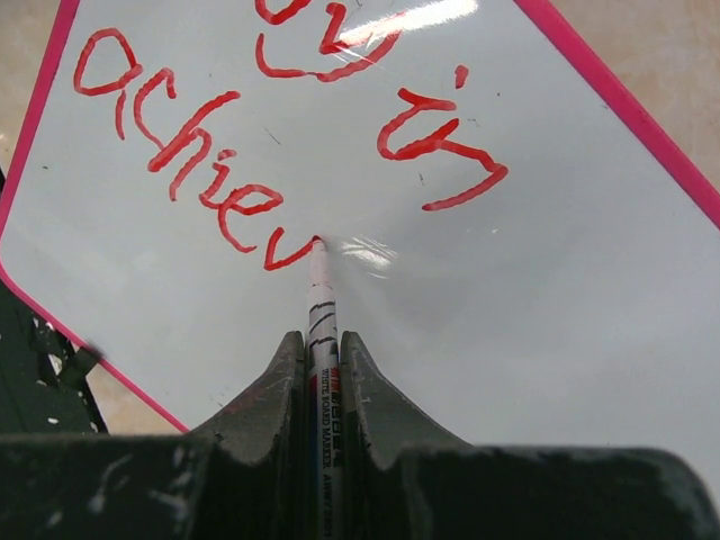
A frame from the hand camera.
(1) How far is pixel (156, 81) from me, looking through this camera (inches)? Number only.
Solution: 6.9
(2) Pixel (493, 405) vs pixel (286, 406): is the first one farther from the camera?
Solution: yes
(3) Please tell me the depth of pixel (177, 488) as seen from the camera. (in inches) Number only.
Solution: 1.2
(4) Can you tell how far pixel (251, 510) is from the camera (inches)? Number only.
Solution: 1.7
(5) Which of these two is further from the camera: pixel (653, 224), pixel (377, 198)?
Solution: pixel (377, 198)
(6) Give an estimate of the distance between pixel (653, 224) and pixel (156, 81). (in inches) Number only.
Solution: 6.8
